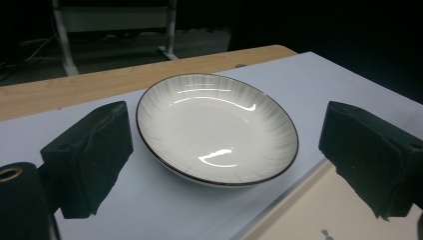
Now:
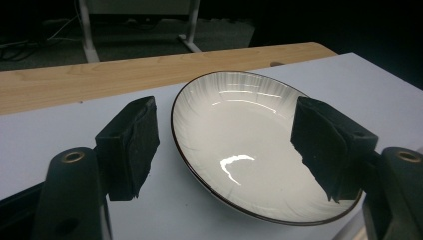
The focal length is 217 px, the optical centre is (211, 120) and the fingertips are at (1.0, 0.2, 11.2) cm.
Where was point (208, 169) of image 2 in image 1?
[169, 153]
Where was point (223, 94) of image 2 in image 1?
[186, 93]
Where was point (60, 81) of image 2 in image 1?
[40, 93]
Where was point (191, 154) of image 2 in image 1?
[154, 142]
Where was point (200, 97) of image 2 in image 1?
[164, 97]
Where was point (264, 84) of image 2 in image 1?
[222, 82]
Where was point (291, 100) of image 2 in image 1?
[246, 94]
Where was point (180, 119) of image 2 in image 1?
[145, 115]
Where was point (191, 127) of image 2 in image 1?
[155, 121]
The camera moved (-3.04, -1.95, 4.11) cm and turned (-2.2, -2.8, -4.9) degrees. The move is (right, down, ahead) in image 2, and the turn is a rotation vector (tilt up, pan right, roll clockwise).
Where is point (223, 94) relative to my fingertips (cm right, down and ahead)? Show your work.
Match in image 1: (186, 93)
Lens distortion: small
Corrected for the turn = (186, 93) rotated by (2.2, 2.8, 4.9) degrees = (199, 83)
Parallax in x = 199 - 223 = -24 px
Pixels from centre = 199 - 211 = -12 px
Depth = (focal length · move right - pixels from centre · move ahead) / parallax = (217 · (-3.04) - (-12) · 4.11) / (-24) = (-659.68 - (-49.32)) / (-24) = -610.36 / (-24) = 25.4 cm
Right of the camera = (x - centre x) · depth / focal length = (223 - 211) · 25.4 / 217 = 1.4 cm
Down from the camera = (y - centre y) · depth / focal length = (94 - 120) · 25.4 / 217 = -3.0 cm
From the fingertips = (right, down, depth) - fingertips = (1.4, -3.0, 25.4) - (1.0, 0.2, 11.2) = (0.4, -3.2, 14.2) cm
Between the fingers? no
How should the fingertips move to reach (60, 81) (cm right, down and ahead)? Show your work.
Match in image 1: (40, 93)
Lens distortion: small
Corrected for the turn = (40, 93) rotated by (2.2, 2.8, 4.9) degrees = (59, 72)
Parallax in y = 72 - 81 = -9 px, too small to triangulate
Estimated depth ≈ 25.8 cm
Right of the camera ≈ -18.2 cm
Down from the camera ≈ -4.6 cm
From the fingertips = (right, down, depth) - fingertips = (-18.2, -4.6, 25.8) - (1.0, 0.2, 11.2) = (-19.2, -4.8, 14.6) cm
Between the fingers? no
